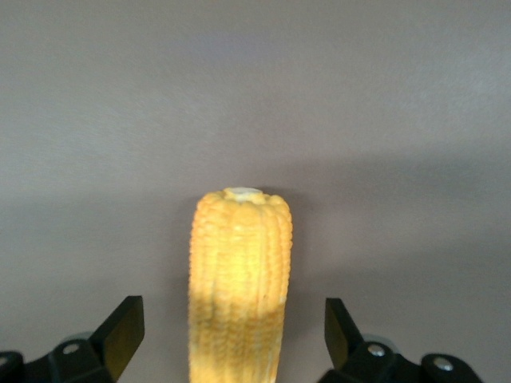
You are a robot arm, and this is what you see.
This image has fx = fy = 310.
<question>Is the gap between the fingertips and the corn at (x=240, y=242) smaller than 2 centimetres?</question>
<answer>Nope.</answer>
